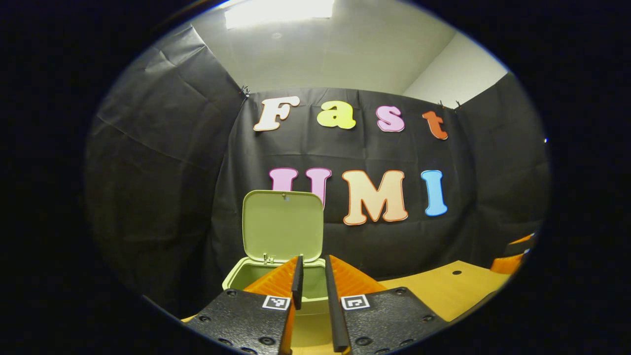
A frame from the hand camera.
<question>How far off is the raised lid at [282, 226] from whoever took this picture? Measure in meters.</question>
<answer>0.314 m</answer>
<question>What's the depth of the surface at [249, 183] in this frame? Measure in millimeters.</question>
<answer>784 mm</answer>
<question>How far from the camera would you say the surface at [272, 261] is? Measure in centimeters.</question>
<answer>30.2 cm</answer>
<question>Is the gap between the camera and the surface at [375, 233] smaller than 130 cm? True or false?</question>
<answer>True</answer>
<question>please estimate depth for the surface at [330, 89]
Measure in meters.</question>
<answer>0.914 m</answer>
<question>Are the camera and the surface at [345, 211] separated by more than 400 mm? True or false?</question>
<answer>True</answer>
